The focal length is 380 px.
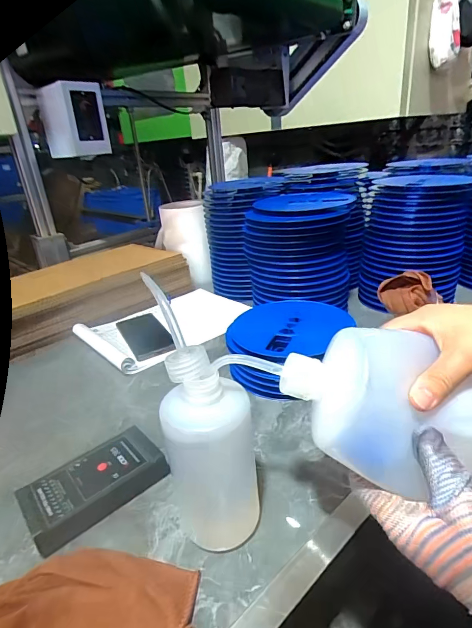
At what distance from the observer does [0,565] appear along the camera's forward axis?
0.33 m

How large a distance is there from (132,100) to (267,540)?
3.841 ft

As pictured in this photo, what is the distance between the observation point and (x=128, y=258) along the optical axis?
0.87 meters

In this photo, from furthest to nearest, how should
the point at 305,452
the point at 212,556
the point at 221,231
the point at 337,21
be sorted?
the point at 337,21 → the point at 221,231 → the point at 305,452 → the point at 212,556

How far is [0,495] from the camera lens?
15.91 inches

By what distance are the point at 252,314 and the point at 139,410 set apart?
0.21 meters

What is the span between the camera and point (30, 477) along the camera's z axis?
42.3cm

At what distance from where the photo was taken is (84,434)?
479 mm

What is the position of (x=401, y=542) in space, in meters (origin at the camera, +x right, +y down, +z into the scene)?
(0.109, 0.150, 0.248)

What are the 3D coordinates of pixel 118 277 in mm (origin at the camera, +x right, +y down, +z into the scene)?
(-235, -72, 758)

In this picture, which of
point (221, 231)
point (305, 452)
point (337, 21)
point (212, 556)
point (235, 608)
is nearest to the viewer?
point (235, 608)

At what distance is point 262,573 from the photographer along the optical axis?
30.3 cm

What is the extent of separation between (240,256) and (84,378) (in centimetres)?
37.2

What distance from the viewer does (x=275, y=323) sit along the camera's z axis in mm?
548

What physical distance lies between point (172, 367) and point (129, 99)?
3.560 ft

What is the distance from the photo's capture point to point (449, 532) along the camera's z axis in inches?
8.89

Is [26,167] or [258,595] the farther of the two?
[26,167]

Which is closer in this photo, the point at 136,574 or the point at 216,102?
the point at 136,574

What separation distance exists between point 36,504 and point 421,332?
0.37 m

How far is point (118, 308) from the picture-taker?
0.77 meters

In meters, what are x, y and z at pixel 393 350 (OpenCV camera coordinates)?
(0.123, 0.028, 0.294)

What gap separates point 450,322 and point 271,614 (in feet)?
0.83

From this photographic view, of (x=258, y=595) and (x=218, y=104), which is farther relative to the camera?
(x=218, y=104)
